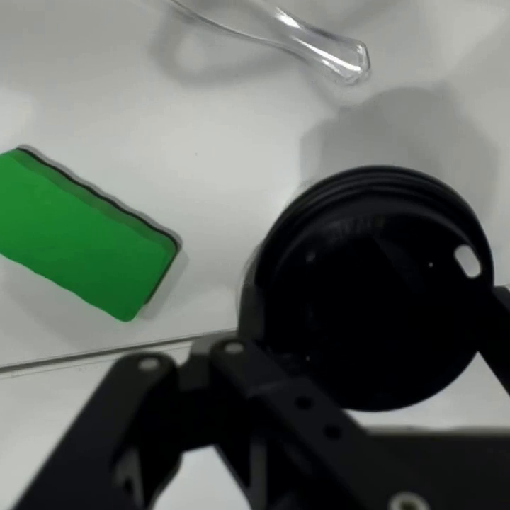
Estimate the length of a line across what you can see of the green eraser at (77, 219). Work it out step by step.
Real size ≈ 5.8 cm
Opposite edges: (45, 278), (96, 188)
Apparent size = √((96 - 45)² + (278 - 188)²) = 103 px
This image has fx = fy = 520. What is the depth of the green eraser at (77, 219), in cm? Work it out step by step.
Depth = focal length · real size / apparent size = 520 · 5.8 / 103 = 29.3 cm
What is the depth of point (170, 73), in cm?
26.4
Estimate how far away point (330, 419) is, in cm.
9.0
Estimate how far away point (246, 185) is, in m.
0.285
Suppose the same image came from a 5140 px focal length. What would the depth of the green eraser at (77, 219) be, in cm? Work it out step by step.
Depth = focal length · real size / apparent size = 5140 · 5.8 / 103 = 289.4 cm
